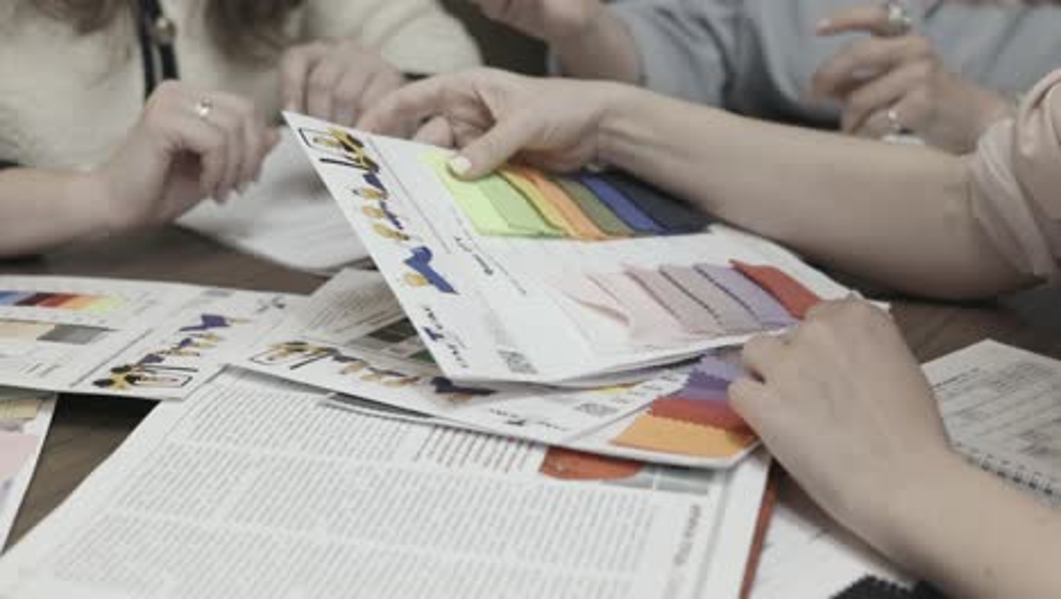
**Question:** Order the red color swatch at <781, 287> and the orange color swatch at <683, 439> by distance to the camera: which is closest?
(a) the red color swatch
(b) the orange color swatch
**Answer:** b

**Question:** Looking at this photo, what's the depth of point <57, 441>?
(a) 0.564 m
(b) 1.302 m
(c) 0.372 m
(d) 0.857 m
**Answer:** d

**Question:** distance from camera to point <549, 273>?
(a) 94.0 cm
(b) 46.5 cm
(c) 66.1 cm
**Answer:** a

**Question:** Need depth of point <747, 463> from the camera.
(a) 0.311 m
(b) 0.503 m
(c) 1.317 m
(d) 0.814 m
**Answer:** d

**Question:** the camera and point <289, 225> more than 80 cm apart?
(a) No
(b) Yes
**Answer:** b

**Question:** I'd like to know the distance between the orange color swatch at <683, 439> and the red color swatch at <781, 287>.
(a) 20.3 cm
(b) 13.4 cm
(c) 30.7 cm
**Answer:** a

